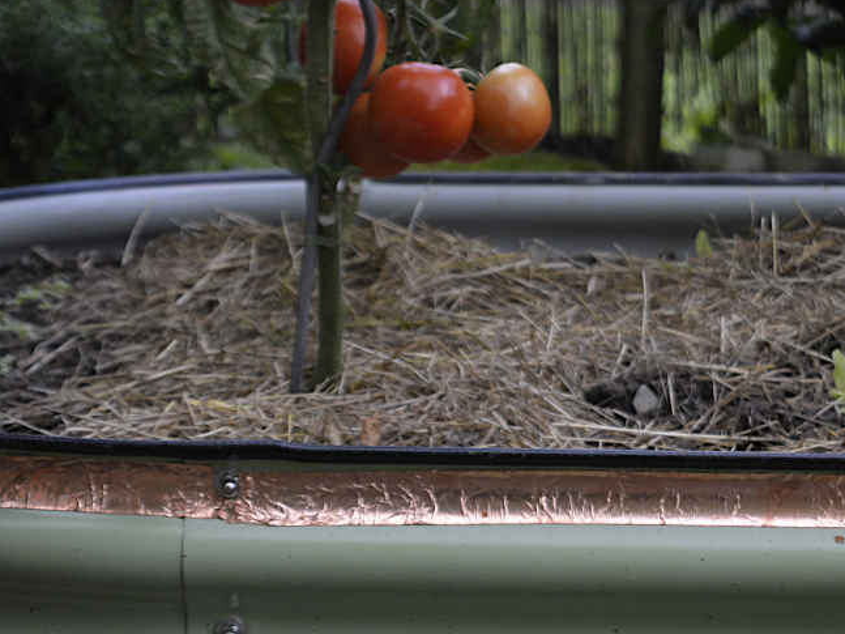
- point-to-point distance the green leaf located at [278, 124]–the ripe red tomato located at [421, 111]: 0.09 m
- camera range to the green leaf located at [278, 124]: 1.38 m
- nearest to cam (the ripe red tomato located at [421, 111]|pixel [238, 194]): the ripe red tomato located at [421, 111]
- pixel [810, 221] to pixel [844, 564] depth separation: 0.66 m
- pixel [547, 517] camera distance: 1.15 m
- line length pixel [547, 517] to pixel [810, 221]: 0.71 m
- Euclidean pixel [844, 564]–pixel [238, 194]: 0.86 m
